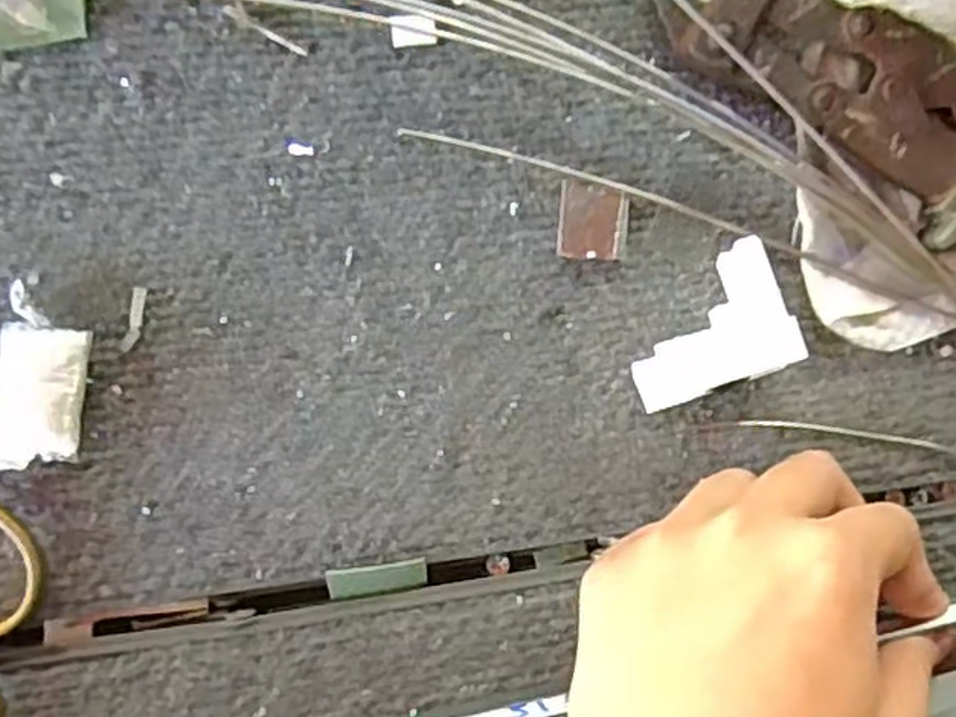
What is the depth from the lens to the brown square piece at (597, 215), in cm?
26.9
